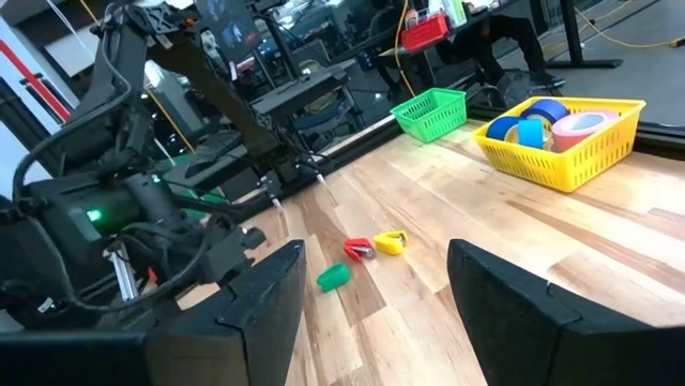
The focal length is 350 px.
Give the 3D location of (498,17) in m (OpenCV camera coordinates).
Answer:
(1.187, -1.398, 2.740)

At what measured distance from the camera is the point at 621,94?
86.72 inches

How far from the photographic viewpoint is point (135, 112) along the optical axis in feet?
1.133

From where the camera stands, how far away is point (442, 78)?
3585 millimetres

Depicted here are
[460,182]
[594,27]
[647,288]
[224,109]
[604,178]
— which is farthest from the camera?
[594,27]

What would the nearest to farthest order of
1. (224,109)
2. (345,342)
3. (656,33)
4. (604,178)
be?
(345,342) → (604,178) → (224,109) → (656,33)

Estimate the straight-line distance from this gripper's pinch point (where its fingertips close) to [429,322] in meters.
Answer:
0.229

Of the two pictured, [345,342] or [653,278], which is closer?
[653,278]

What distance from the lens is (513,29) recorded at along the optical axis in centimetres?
276.9

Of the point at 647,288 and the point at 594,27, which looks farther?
the point at 594,27

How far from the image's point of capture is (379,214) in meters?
0.513

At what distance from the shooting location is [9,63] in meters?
0.528

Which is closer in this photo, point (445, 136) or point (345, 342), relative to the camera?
point (345, 342)

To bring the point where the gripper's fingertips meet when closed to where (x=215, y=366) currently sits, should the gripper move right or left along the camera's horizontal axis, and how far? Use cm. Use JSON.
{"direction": "left", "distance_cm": 3.0}

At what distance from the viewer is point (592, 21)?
3.620 metres

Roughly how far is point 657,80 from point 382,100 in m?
2.229

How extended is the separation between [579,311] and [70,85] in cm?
367.2

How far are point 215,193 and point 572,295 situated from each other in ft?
3.711

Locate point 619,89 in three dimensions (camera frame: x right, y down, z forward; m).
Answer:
(1.787, -0.686, 2.269)

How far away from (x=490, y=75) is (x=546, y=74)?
1.517 feet

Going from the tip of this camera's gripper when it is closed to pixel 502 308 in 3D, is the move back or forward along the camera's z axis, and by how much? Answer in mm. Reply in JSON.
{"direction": "back", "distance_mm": 34}

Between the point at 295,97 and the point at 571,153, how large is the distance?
959mm

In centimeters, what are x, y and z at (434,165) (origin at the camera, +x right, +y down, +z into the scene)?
(14.0, -4.5, 57.2)

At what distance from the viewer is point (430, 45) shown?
228.3cm

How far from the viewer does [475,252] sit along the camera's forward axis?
0.093m

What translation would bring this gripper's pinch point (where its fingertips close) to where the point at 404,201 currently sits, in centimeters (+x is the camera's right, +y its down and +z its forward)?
(7.1, -0.7, 40.6)
